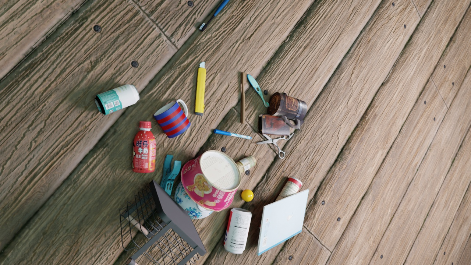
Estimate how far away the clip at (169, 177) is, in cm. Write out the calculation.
Edge pixels: (178, 160), (169, 195)
Physical span across the view ≈ 10.1 cm
Span in pixels = √((178 − 169)² + (195 − 160)²) = 36 px
Focal length ≈ 340 px
Depth = focal length × physical span ÷ span in pixels = 340 × 10.1 ÷ 36 = 95.4 cm
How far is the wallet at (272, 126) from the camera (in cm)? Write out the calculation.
Edge pixels: (259, 124), (289, 126)
Physical span across the view ≈ 10.6 cm
Span in pixels = √((289 − 259)² + (126 − 124)²) = 30 px
Depth = focal length × physical span ÷ span in pixels = 340 × 10.6 ÷ 30 = 120.1 cm
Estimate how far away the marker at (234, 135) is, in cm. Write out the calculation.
Edge pixels: (213, 130), (251, 138)
Physical span across the view ≈ 12.6 cm
Span in pixels = √((251 − 213)² + (138 − 130)²) = 39 px
Depth = focal length × physical span ÷ span in pixels = 340 × 12.6 ÷ 39 = 109.8 cm
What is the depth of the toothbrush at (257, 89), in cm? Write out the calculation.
Edge pixels: (247, 74), (268, 106)
Physical span across the view ≈ 12.9 cm
Span in pixels = √((268 − 247)² + (106 − 74)²) = 38 px
Depth = focal length × physical span ÷ span in pixels = 340 × 12.9 ÷ 38 = 115.4 cm
